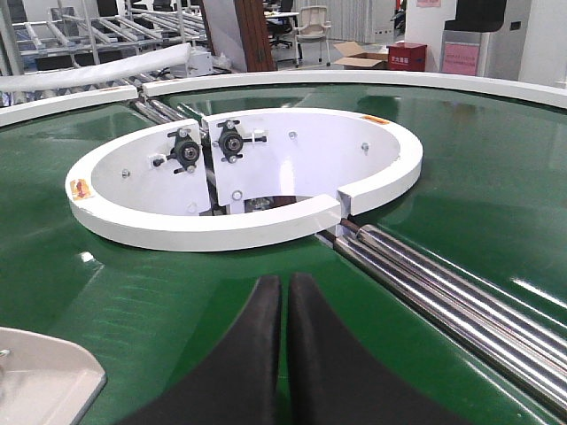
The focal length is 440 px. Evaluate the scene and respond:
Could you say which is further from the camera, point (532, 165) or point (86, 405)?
point (532, 165)

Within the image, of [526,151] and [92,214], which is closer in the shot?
[92,214]

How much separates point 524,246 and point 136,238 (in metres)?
0.499

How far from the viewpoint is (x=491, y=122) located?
1.049m

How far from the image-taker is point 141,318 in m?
0.469

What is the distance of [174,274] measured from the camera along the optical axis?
0.533 m

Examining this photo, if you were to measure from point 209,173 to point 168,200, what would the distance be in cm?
12.7

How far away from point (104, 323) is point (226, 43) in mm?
1900

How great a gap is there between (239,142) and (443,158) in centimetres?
47.2

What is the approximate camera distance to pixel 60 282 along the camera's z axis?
21.06 inches

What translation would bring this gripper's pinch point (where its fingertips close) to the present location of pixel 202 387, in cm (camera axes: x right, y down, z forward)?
(-1.3, 0.0, -5.0)

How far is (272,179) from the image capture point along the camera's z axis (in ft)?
3.720

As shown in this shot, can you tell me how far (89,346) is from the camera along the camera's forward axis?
0.436 metres

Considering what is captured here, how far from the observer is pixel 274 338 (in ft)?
0.319

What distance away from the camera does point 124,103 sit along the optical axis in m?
1.416

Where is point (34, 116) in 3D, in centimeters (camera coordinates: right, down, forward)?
(-71.8, -23.6, 126.9)

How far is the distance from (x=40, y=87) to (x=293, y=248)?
1.693 m

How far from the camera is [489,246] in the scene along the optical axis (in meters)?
0.566

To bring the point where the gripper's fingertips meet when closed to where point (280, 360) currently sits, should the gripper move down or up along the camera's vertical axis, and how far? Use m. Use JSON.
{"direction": "down", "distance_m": 0.124}

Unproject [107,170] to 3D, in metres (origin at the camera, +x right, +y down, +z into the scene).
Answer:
(-0.335, -0.053, 0.833)

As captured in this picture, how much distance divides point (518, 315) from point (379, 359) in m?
0.160

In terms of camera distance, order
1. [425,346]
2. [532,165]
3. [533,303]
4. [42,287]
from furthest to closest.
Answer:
[532,165], [42,287], [533,303], [425,346]

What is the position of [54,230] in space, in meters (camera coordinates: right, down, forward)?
(-0.342, 0.048, 0.656)

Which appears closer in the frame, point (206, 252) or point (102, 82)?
point (206, 252)

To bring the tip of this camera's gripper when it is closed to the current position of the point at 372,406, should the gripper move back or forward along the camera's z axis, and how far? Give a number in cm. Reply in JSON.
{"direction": "back", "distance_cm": 5.6}

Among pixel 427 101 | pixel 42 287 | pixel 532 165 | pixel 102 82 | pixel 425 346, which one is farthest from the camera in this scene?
pixel 102 82

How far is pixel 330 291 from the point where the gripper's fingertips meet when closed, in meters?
0.385
